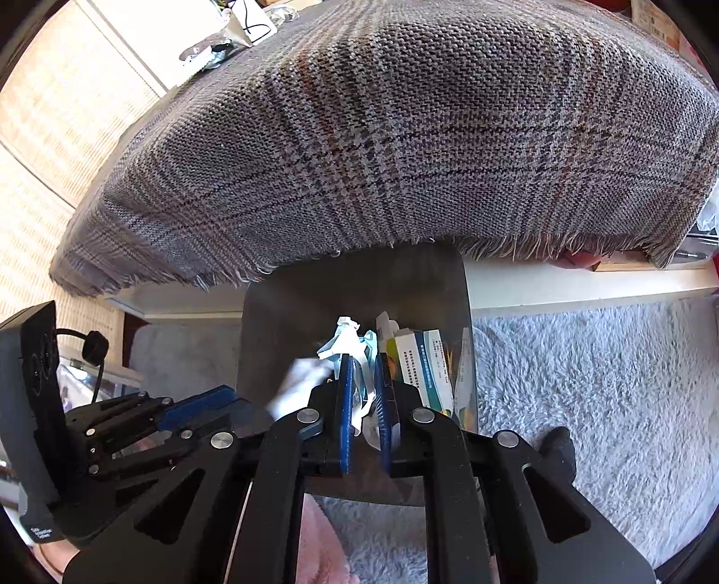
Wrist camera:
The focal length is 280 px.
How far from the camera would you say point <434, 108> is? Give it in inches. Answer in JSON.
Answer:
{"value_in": 3.7}
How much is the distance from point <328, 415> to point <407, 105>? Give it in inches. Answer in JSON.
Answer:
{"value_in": 4.7}
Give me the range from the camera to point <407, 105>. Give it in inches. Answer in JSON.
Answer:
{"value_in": 3.7}
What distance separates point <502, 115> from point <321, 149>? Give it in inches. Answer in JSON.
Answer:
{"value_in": 3.4}
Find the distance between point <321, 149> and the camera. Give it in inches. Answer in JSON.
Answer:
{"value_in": 4.7}
